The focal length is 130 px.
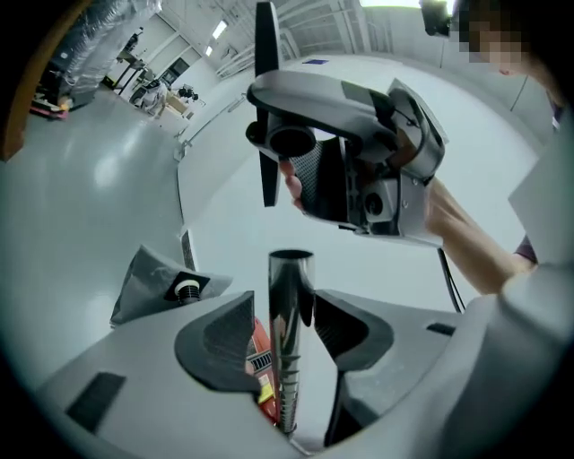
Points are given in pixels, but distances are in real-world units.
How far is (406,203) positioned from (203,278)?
1.210 feet

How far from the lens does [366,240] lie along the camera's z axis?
34.6 centimetres

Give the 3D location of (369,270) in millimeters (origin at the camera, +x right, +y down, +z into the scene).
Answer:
(228, 116, 326)

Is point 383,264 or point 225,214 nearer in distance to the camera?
point 383,264

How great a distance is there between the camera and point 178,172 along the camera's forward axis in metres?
1.11

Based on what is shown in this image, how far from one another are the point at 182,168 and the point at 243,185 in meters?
1.03

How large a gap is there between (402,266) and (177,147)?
254.9 cm

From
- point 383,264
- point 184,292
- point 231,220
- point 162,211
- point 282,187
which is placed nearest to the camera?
point 184,292

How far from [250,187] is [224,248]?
0.965 ft

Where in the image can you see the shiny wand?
(289, 359)

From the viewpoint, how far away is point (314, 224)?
0.42 metres

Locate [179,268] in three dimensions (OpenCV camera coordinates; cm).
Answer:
(-22.3, 8.6, 23.5)

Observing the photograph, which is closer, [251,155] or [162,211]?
[251,155]

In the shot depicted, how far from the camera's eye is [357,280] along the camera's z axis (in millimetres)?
333

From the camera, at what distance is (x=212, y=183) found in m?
0.74

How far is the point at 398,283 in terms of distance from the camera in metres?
0.28

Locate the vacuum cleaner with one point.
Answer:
(260, 359)

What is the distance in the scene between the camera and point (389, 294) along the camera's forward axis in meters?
0.29

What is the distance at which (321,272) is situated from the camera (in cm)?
37.9
